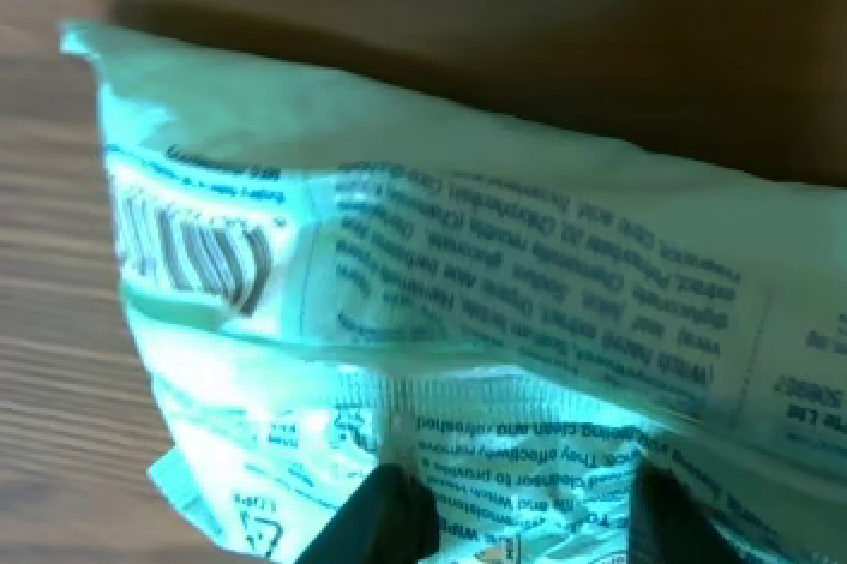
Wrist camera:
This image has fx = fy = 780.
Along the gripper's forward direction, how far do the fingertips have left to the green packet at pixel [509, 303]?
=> about 7 millimetres
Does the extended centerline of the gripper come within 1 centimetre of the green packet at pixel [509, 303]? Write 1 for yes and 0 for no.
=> 0
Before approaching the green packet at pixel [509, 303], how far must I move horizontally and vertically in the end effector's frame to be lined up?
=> 4 millimetres left, then 25 millimetres up
